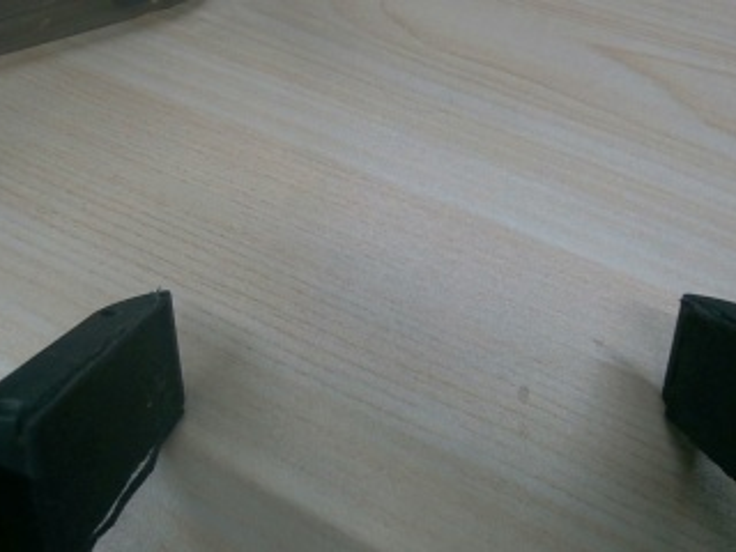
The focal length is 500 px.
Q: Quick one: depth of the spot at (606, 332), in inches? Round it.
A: The camera is 4 in from the spot at (606, 332).
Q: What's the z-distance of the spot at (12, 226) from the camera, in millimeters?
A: 117 mm, roughly.
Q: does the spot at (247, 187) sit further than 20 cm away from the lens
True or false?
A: False.
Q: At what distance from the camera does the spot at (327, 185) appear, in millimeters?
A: Estimated at 121 mm.
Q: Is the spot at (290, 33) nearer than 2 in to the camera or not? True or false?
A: False.
